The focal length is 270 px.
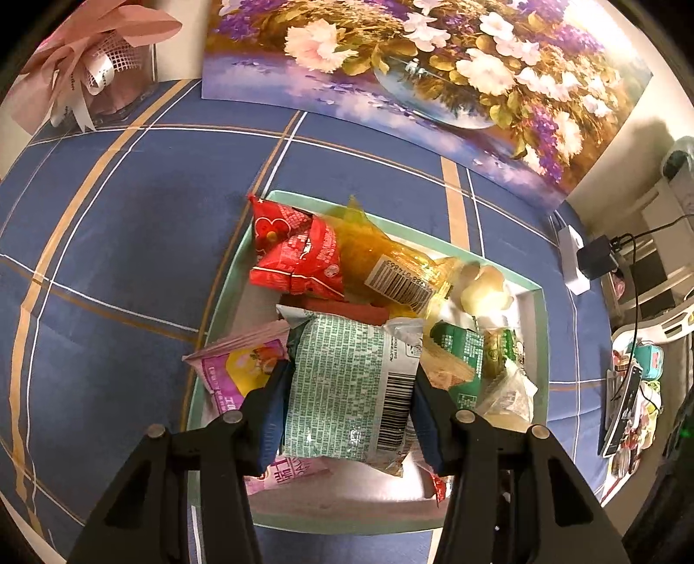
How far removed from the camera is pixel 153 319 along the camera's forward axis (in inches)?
6.41

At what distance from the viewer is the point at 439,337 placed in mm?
190

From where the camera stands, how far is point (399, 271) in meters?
0.174

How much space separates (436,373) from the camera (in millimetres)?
144

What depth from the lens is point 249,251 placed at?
0.181 metres

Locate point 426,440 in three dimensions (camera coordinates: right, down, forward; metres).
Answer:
(0.027, 0.048, 0.078)

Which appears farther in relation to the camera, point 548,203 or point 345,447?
point 548,203

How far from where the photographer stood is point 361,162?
26.9 cm

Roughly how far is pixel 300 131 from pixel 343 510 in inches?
14.71

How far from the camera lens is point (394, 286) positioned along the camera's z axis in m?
0.177

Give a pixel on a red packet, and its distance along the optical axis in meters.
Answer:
(299, 260), 0.152 meters

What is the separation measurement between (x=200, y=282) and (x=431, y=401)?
17.9cm

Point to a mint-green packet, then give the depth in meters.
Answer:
(347, 386), 0.098 meters

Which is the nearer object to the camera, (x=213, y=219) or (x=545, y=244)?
(x=213, y=219)

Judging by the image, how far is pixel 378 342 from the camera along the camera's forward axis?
105mm

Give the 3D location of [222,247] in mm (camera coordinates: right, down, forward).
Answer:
(-100, -40, 197)

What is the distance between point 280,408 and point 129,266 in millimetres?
190

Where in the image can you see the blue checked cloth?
(109, 225)

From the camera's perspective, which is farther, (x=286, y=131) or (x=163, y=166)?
(x=286, y=131)

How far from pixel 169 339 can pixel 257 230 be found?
103 millimetres
